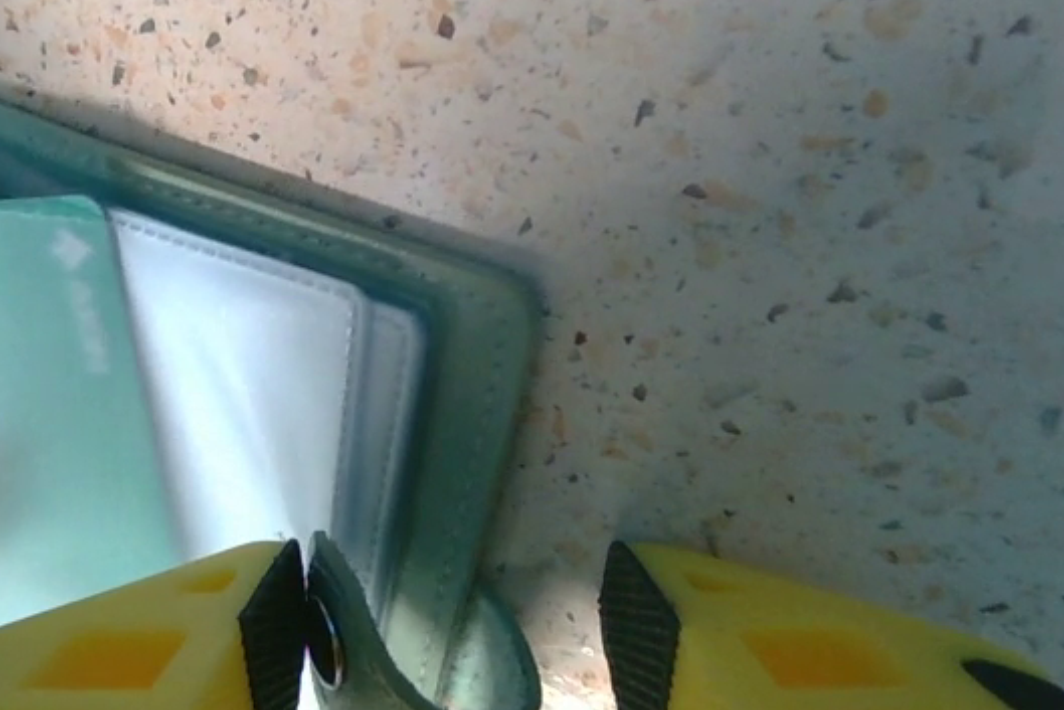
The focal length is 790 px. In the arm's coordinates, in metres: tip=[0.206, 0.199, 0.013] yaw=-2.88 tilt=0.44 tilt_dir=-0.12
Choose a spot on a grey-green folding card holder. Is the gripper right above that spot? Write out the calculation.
Grey-green folding card holder: at (457, 646)
Going straight down, the gripper lands at: (473, 555)
Gap right in the image ≈ -0.003 m
Gap up in the image ≈ -0.016 m
Image right, in the arm's axes = (cos(yaw), sin(yaw)) = (cos(-2.88), sin(-2.88)) = (-0.966, -0.259)
Image up, in the arm's axes = (-sin(yaw), cos(yaw)) = (0.259, -0.966)
Move = gap right · image right + gap up · image up = -0.003 · (-0.966, -0.259) + (-0.016) · (0.259, -0.966) = (-0.001, 0.016) m
Target = tip + move = (0.206, 0.199) + (-0.001, 0.016) = (0.205, 0.215) m
Length of the move = √((-0.001)² + 0.016²) = 0.016 m
Lined up (within 0.02 m)? 0.016 < 0.02, so yes
